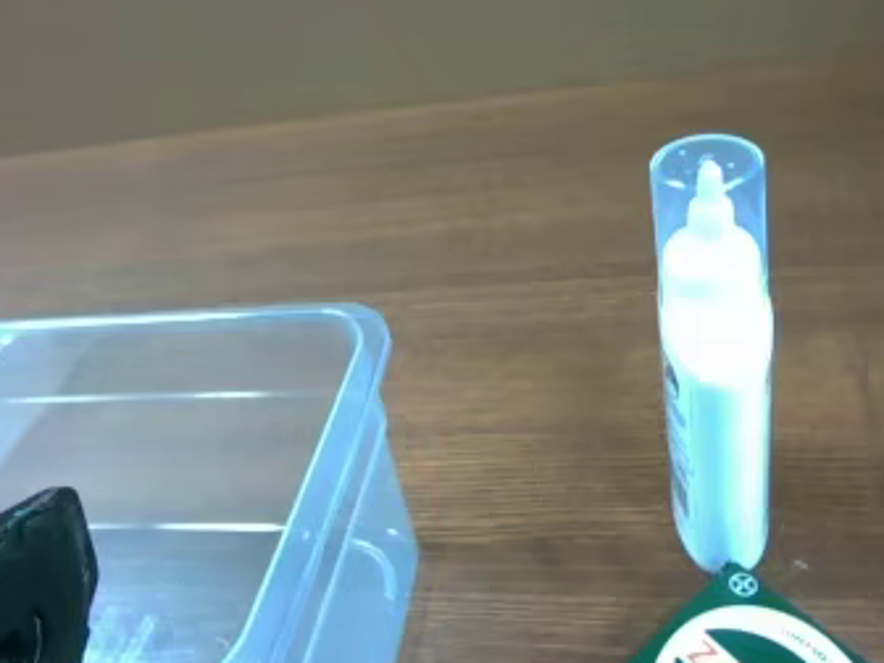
Q: How far are the pincers' tips from the container at pixel (201,417)? Tell me briefly.
A: Around 23.5 centimeters to the container at pixel (201,417).
Q: How far does the hand need to go straight ahead to be even with the bottle? Tell me briefly.
A: Approx. 11.2 centimeters.
Q: does the tool need to go right to center on the bottle
Reply YES or NO.
A: YES.
